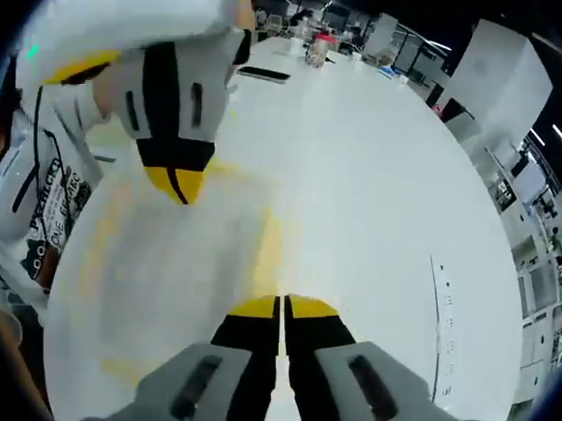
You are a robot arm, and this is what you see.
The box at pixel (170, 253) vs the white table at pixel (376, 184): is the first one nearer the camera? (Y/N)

Y

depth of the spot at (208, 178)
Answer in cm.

27 centimeters

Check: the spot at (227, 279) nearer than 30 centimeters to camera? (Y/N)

Y

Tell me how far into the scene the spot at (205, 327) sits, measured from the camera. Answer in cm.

17 centimeters

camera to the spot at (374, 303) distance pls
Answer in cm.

22 centimeters

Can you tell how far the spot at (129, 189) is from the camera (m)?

0.23 meters

